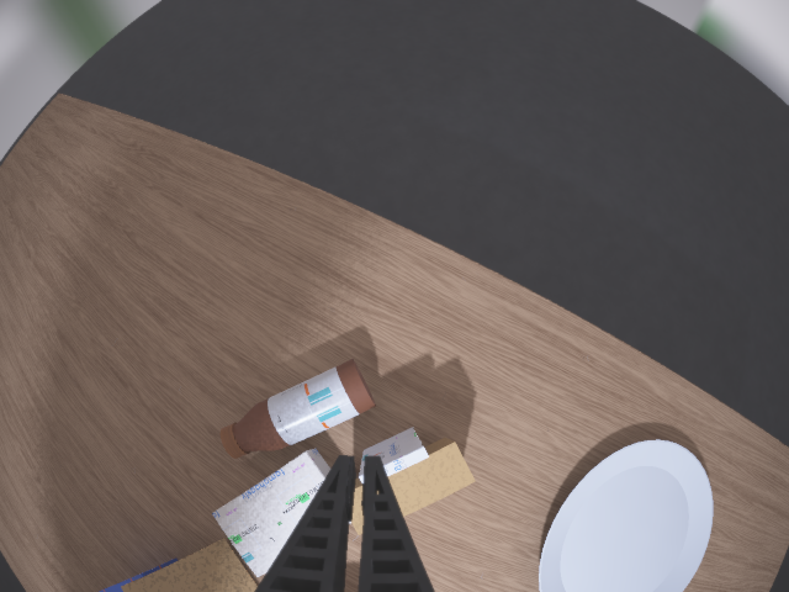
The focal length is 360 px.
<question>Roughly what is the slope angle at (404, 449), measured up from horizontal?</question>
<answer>About 79°.</answer>
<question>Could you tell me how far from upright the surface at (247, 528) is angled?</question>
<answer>About 90°.</answer>
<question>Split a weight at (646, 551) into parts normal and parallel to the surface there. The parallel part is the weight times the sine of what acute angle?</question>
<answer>About 0°.</answer>
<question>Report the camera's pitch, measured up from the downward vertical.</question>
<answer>About 20°.</answer>
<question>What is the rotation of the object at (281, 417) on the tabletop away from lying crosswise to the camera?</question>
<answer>About 26°.</answer>
